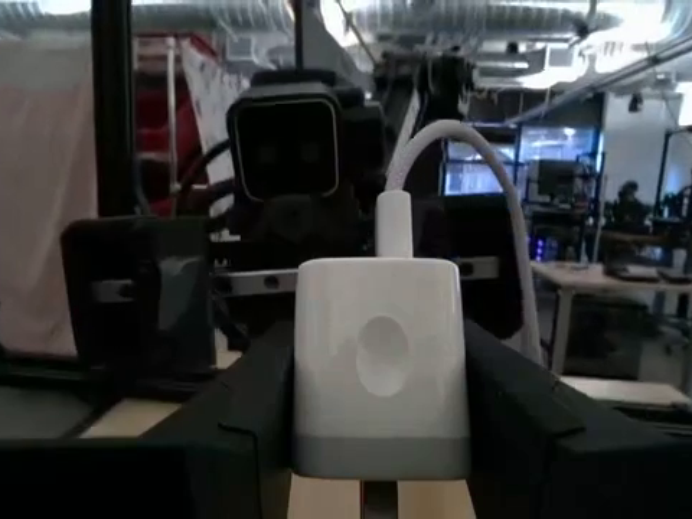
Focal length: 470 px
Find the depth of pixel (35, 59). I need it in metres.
1.93 m
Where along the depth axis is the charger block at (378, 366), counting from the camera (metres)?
0.08 m
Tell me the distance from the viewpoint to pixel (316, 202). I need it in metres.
0.21 m
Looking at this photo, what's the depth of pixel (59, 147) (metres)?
1.99 m
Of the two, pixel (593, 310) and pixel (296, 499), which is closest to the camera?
Pixel (296, 499)
